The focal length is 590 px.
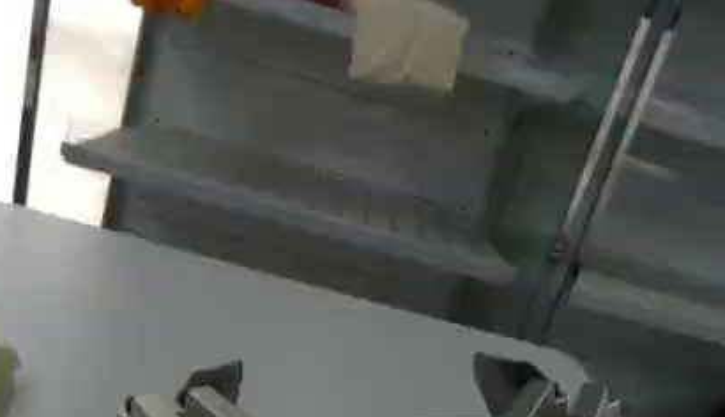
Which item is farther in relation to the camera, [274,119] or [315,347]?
[274,119]

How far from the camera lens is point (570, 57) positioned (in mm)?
1344

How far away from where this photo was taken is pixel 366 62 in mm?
1068

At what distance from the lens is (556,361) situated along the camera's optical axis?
0.601 metres

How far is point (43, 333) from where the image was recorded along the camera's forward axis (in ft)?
1.252

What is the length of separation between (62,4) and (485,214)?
1.277 m

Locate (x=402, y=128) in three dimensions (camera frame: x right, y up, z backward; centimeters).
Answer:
(9.6, 19.5, -146.0)

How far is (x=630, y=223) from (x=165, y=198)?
46.04 inches

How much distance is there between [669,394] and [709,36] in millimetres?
904

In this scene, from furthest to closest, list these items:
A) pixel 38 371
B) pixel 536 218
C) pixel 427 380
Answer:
pixel 536 218 → pixel 427 380 → pixel 38 371

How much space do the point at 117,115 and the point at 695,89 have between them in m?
1.497

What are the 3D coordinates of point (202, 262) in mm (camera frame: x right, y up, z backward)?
(-161, -54, -582)

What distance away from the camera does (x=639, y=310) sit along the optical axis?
1200 mm

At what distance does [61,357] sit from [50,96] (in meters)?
1.543

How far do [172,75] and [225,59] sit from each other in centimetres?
13.7

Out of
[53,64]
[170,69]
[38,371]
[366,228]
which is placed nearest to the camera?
[38,371]

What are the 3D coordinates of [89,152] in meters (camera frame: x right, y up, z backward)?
(-0.519, 0.105, -1.107)

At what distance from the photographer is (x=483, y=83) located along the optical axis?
56.48 inches

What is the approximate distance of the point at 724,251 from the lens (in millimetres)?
1523

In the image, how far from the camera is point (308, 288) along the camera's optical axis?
1.944 feet

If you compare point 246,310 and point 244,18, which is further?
point 244,18

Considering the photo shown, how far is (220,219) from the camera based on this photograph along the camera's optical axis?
148.9 cm

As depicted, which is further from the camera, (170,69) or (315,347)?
(170,69)
